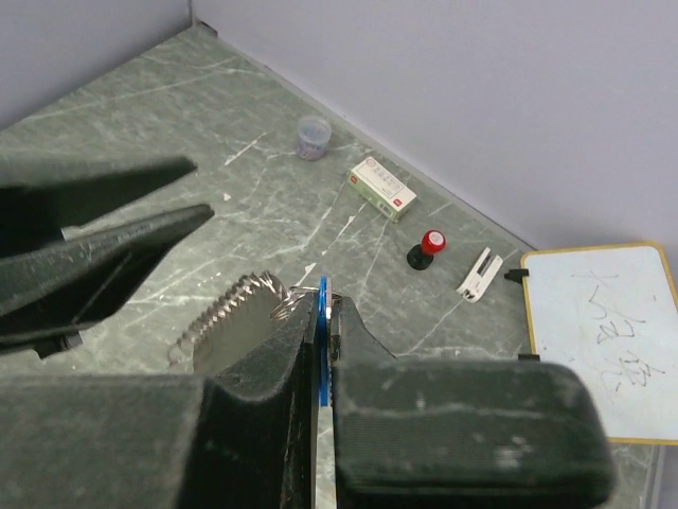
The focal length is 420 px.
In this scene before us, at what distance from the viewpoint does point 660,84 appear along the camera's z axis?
19.80 inches

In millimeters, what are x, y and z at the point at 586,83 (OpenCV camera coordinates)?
(318, -223, 548)

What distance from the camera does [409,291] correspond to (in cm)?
67.1

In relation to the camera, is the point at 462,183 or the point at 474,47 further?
the point at 462,183

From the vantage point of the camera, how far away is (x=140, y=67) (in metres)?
0.752

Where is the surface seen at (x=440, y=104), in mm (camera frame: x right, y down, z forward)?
(155, -244, 690)

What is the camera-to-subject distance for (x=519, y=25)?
0.544m

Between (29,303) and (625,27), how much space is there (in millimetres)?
623

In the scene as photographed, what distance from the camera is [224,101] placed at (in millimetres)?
761

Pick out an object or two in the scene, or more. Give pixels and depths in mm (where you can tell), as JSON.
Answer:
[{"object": "white clip", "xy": [479, 273], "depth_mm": 689}, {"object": "red-and-black knob", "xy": [427, 246], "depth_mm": 643}, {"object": "small key", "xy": [321, 331]}, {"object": "keyring", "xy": [288, 303]}]

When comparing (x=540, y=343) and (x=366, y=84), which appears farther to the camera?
(x=366, y=84)

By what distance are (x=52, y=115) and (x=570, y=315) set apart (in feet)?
2.912

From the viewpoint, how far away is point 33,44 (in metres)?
0.622

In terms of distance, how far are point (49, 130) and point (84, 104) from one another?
0.073 meters

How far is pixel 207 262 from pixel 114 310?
414 mm

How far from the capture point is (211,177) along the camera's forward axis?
680 mm

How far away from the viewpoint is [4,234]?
7.13 inches

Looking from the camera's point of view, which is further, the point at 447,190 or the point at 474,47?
the point at 447,190
